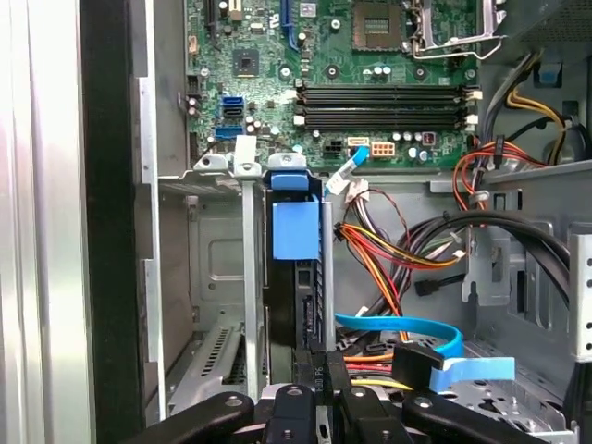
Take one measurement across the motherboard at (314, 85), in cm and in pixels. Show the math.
True size ≈ 23.5 cm
Edges: (187, 85), (473, 85)
Size in the image = 473 − 187 = 286 px
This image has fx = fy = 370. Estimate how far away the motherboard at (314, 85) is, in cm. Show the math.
Depth = focal length × true size ÷ size in the image = 370 × 23.5 ÷ 286 = 30.4 cm
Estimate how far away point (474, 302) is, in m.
0.332
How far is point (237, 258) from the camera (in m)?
0.323
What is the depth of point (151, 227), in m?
0.158
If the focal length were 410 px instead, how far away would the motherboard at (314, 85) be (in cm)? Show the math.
Depth = focal length × true size ÷ size in the image = 410 × 23.5 ÷ 286 = 33.7 cm
